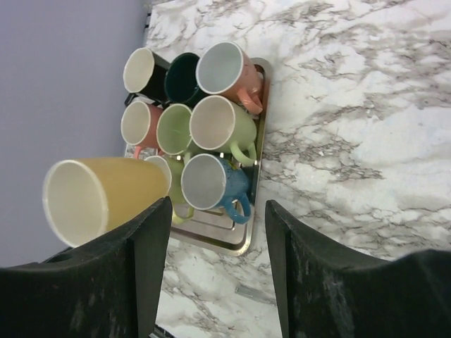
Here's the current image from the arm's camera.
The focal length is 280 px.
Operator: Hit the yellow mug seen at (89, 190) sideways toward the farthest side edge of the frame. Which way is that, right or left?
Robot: right
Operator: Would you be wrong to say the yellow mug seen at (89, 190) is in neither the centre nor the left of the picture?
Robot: yes
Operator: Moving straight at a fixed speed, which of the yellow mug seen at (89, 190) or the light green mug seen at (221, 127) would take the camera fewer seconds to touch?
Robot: the yellow mug
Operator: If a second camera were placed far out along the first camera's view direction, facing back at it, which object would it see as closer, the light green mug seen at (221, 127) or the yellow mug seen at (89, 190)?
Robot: the light green mug
